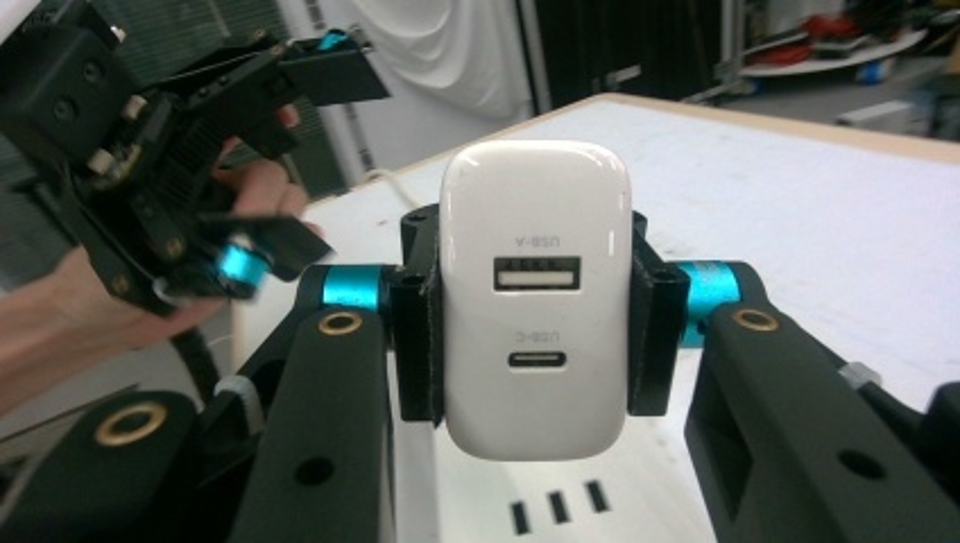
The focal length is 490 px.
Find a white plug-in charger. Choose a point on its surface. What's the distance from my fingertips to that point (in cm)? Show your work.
Where the fingertips would meet: pixel (518, 299), depth ≈ 11.2 cm
White plug-in charger: pixel (535, 195), depth ≈ 8.7 cm
Forward = object depth − fingertip depth = 8.7 − 11.2 = -2.5 cm
Right of the fingertips ≈ 0.1 cm
Down from the fingertips ≈ -2.0 cm
Distance = √(forward² + right² + down²) = √((-2.5)² + 0.1² + (-2.0)²) = 3.2 cm
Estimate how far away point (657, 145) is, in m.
0.50
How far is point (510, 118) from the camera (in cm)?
185.9
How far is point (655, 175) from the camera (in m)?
0.45
